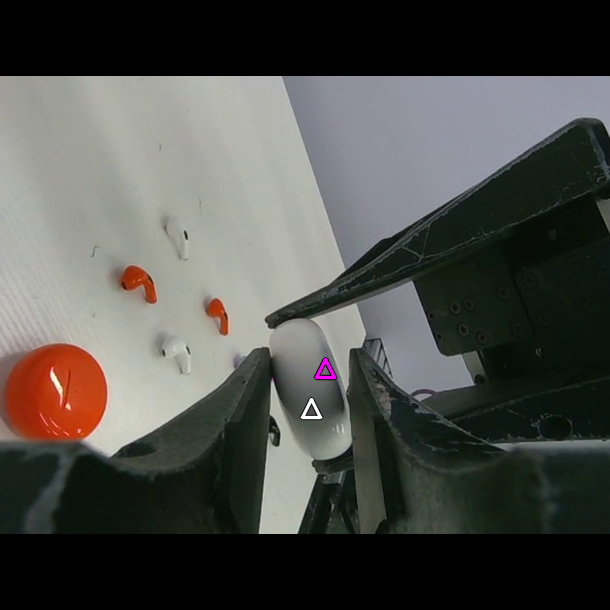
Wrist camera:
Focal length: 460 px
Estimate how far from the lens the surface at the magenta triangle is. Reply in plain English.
About 0.143m.
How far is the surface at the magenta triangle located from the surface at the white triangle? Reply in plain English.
0.013m
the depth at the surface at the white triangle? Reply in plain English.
Approximately 0.141m.
